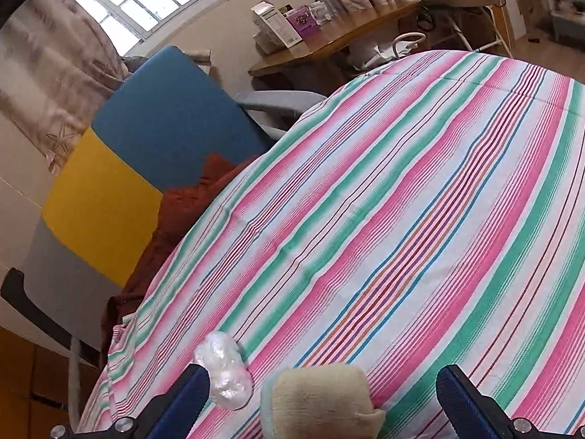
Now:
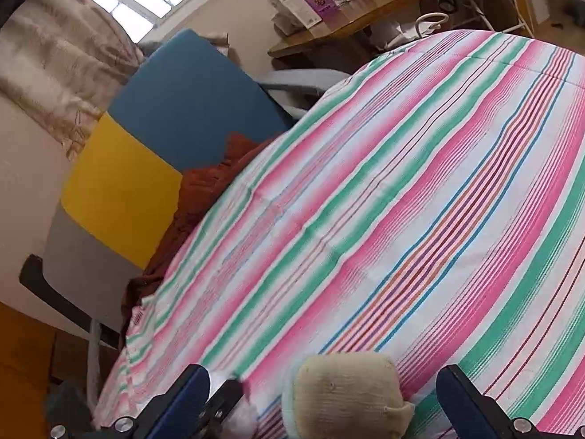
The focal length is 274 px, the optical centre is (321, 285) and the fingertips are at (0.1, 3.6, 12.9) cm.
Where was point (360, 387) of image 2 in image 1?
[333, 397]
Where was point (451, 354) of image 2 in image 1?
[419, 364]
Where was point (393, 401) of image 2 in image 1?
[364, 408]
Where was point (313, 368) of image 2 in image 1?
[289, 380]
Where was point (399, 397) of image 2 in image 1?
[370, 405]
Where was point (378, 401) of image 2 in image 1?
[350, 409]
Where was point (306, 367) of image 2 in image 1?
[282, 379]
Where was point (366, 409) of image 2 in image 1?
[339, 417]
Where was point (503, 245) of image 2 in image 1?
[466, 261]
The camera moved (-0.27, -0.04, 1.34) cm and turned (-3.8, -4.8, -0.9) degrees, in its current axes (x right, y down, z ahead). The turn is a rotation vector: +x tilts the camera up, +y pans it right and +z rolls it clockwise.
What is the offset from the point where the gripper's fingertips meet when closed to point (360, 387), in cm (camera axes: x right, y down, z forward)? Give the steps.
In image 1: (333, 397)
Lens distortion: too large to triangulate
Estimated depth ≈ 12.8 cm
Right of the camera ≈ 1.9 cm
Down from the camera ≈ 5.0 cm
From the fingertips = (right, down, depth) - fingertips = (1.9, 5.0, 12.8) - (0.1, 3.6, 12.9) = (1.8, 1.4, -0.1) cm
Would closing now pinch that exact spot? maybe
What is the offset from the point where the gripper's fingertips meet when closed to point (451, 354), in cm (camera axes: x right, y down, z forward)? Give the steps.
In image 1: (419, 364)
Lens distortion: too large to triangulate
Estimated depth ≈ 14.9 cm
Right of the camera ≈ 7.9 cm
Down from the camera ≈ 4.2 cm
From the fingertips = (right, down, depth) - fingertips = (7.9, 4.2, 14.9) - (0.1, 3.6, 12.9) = (7.8, 0.6, 2.0) cm
Would closing now pinch that exact spot? no
